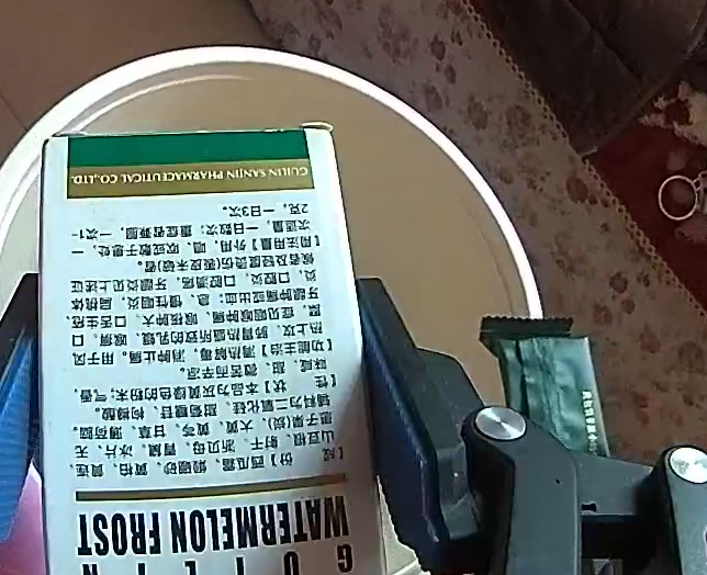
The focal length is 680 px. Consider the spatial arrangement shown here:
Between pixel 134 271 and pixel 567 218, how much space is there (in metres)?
0.549

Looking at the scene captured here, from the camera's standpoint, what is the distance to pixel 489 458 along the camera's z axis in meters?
0.084

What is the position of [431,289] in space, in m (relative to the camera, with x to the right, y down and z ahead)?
(0.046, 0.002, 0.396)

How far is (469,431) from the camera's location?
0.087 m

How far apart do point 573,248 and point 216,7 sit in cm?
52.8

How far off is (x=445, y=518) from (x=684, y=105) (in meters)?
0.484

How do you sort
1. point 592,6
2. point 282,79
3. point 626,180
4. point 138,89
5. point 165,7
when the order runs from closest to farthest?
point 138,89, point 282,79, point 592,6, point 626,180, point 165,7

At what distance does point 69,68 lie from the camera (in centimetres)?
67.1

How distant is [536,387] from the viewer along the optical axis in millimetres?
231

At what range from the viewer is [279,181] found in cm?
11.1

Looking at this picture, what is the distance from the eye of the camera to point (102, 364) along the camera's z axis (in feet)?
0.311

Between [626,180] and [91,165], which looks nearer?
[91,165]

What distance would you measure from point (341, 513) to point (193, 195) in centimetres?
5.5

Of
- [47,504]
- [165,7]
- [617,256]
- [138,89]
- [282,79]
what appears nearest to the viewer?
[47,504]

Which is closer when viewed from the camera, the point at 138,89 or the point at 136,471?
the point at 136,471

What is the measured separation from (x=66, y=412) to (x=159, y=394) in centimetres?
1.4

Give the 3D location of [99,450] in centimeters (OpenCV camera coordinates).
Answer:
(-3.5, 2.5, 9.1)

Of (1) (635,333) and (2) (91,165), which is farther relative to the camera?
(1) (635,333)

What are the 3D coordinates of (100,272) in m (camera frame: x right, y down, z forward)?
(-0.038, -0.002, 0.099)

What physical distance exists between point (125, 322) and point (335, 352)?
0.106 feet

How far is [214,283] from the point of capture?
0.338ft

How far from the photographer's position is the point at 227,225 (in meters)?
0.106

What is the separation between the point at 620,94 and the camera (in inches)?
18.29
